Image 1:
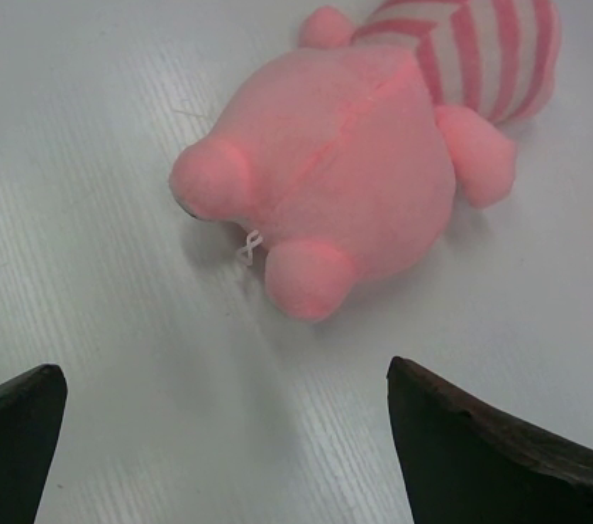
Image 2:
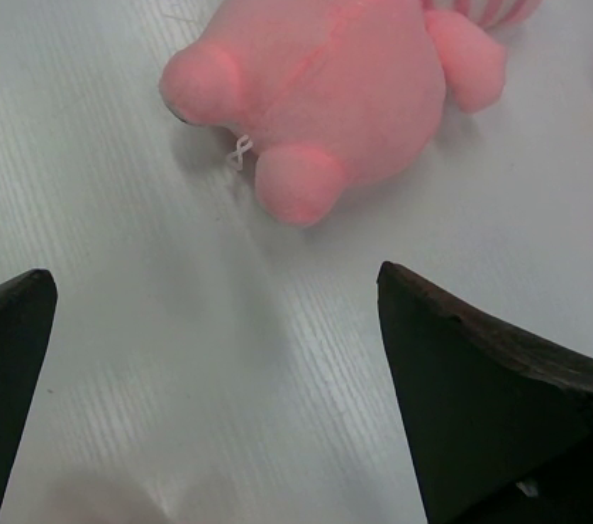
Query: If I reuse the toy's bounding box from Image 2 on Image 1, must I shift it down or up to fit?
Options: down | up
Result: down
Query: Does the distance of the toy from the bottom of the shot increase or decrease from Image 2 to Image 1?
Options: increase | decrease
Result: decrease
